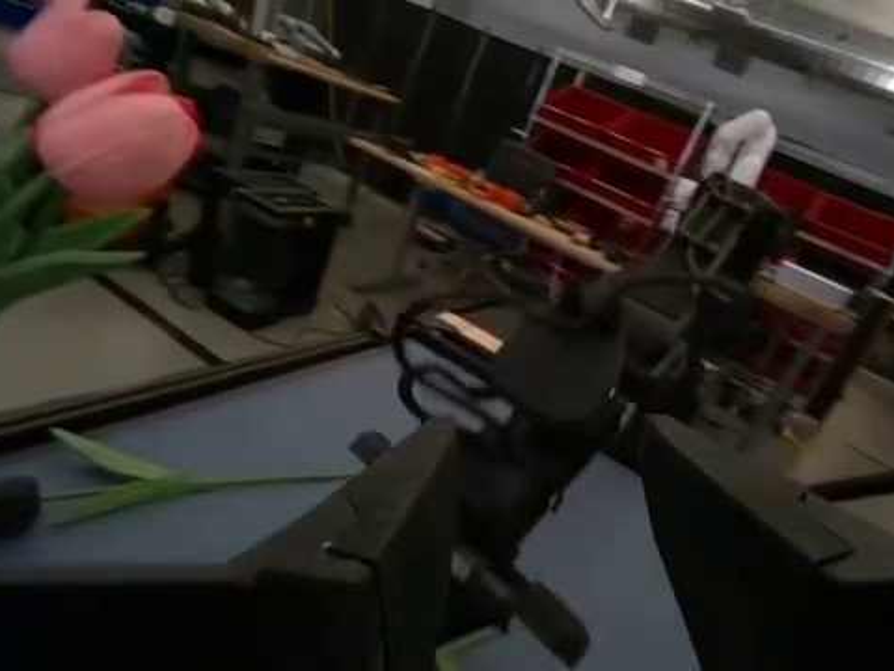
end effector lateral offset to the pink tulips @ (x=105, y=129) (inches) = 5.4 to the left
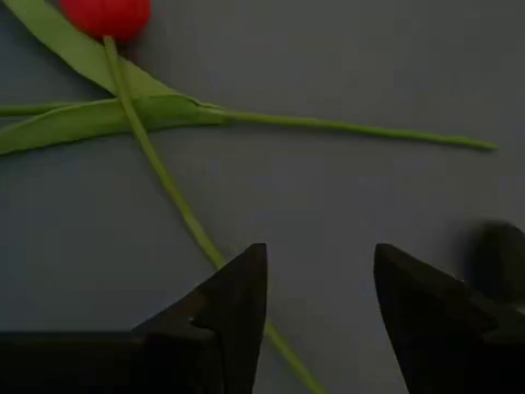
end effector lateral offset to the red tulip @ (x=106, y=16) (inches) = 3.5 to the left
